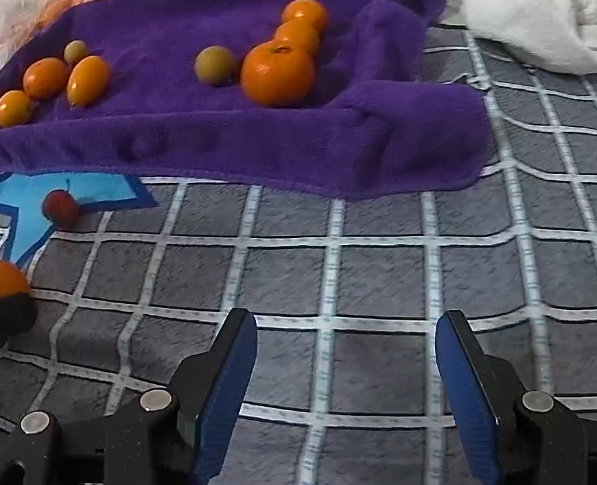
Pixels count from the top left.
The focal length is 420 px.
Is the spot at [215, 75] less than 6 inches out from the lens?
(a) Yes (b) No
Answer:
(b)
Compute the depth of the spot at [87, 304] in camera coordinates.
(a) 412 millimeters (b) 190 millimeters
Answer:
(b)
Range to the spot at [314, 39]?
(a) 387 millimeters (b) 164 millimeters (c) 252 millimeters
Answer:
(c)
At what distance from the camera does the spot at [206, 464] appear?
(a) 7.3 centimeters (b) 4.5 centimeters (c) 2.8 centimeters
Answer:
(a)
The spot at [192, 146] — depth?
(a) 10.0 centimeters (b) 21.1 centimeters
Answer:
(b)
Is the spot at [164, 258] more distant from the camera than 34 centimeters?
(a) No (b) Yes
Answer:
(a)
